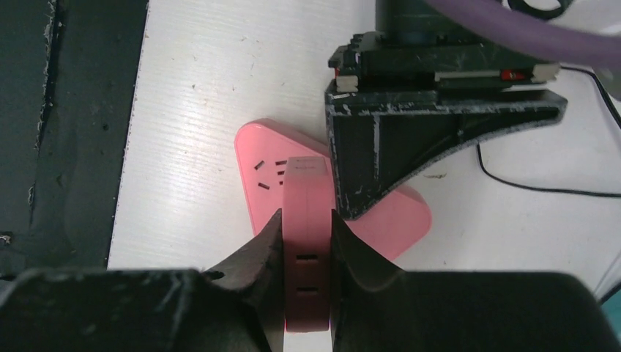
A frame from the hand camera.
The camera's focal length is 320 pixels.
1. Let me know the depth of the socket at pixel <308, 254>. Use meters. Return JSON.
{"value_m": 0.11}
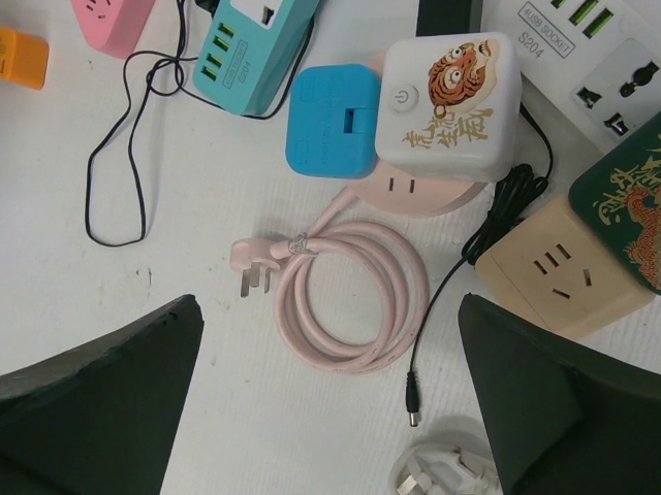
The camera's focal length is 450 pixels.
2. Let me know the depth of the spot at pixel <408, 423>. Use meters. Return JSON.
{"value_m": 0.29}
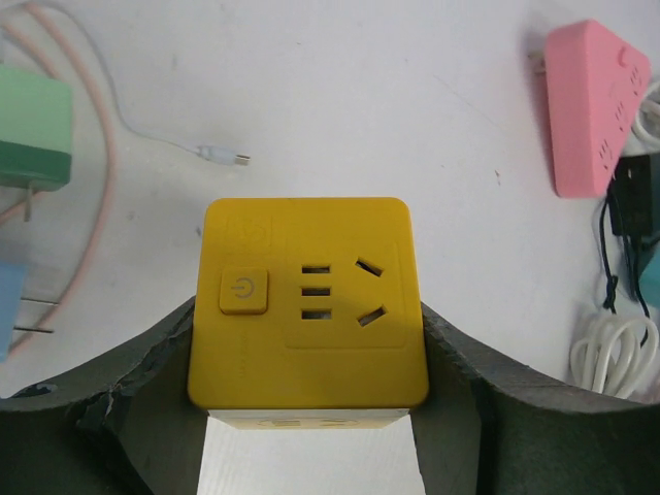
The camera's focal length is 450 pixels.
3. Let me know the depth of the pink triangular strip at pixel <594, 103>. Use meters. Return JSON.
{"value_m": 0.33}
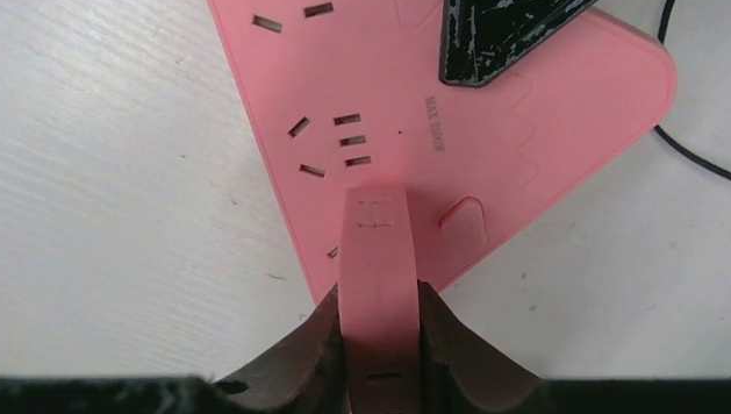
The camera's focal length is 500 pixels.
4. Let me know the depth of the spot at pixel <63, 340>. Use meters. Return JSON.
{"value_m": 0.21}
